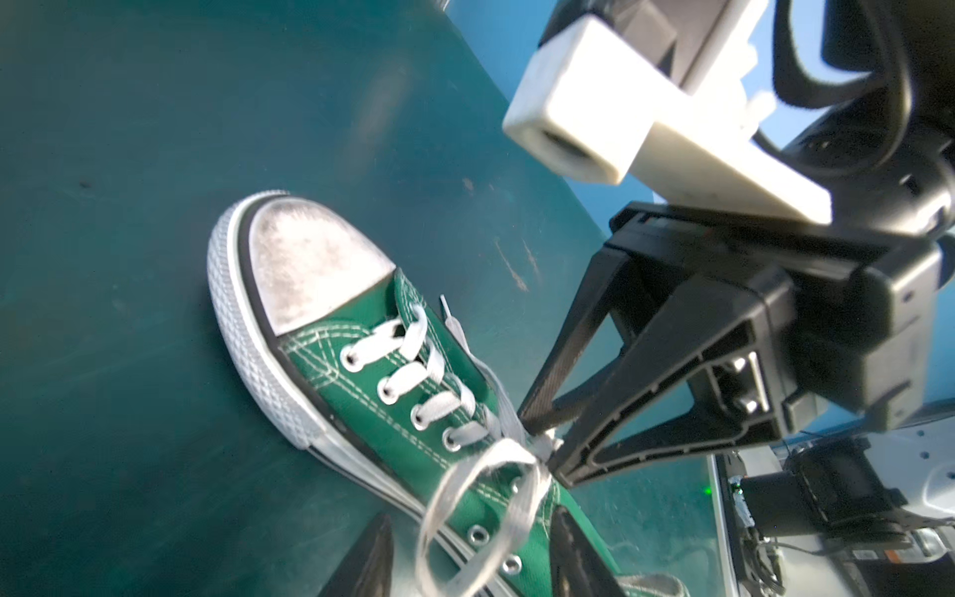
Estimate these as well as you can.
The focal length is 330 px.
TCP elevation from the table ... 0.068 metres.
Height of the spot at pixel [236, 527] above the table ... 0.000 metres.
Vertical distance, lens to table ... 0.150 metres.
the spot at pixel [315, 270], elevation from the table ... 0.039 metres.
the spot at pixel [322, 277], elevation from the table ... 0.039 metres.
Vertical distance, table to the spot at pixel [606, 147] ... 0.138 metres.
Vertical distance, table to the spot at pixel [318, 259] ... 0.040 metres.
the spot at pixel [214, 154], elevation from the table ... 0.000 metres.
